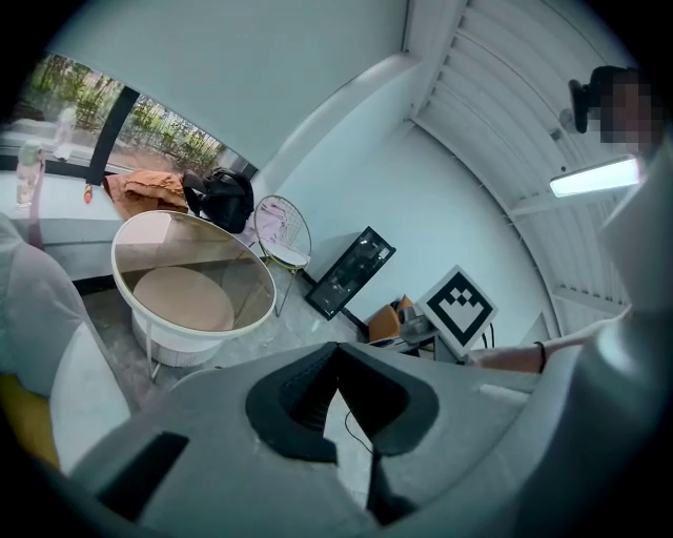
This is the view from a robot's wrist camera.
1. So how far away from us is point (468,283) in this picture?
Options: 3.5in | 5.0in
5.0in
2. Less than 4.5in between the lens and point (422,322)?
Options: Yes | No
No
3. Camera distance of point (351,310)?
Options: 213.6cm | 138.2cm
213.6cm
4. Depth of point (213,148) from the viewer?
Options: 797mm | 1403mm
797mm
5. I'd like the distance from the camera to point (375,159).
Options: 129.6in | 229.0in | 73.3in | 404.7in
73.3in
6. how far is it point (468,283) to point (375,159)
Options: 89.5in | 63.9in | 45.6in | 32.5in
89.5in
